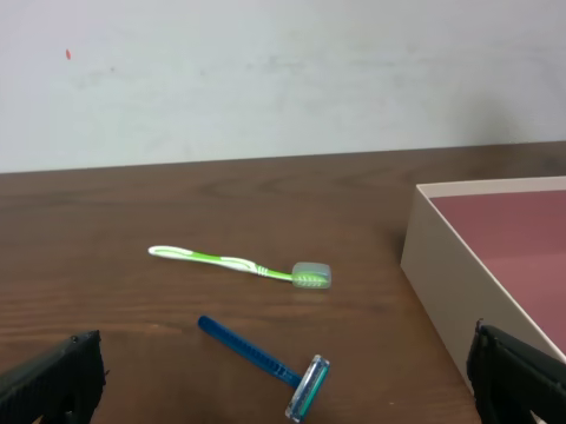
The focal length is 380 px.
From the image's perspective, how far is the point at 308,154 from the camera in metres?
0.63

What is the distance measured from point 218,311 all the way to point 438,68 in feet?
1.61

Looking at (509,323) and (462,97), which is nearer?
(509,323)

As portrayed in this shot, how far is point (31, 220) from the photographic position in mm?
459

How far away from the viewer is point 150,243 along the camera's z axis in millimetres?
419

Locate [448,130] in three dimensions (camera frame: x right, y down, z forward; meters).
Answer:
(0.276, -0.137, 0.640)

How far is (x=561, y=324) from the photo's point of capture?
1.046 feet

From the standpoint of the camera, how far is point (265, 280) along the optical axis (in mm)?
367

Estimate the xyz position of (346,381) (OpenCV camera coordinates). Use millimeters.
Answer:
(45, 122, 275)

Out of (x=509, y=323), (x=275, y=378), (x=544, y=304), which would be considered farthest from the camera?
(x=544, y=304)

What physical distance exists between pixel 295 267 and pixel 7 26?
0.48m

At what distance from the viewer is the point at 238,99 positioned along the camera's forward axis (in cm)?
56.5

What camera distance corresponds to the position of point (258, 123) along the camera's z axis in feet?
1.93

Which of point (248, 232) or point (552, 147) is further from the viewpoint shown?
point (552, 147)

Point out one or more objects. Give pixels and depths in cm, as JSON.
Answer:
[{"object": "blue razor", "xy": [265, 360], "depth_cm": 28.1}]

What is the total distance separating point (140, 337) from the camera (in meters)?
0.31

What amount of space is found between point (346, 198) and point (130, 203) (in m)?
0.28

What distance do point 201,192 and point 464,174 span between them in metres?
0.38
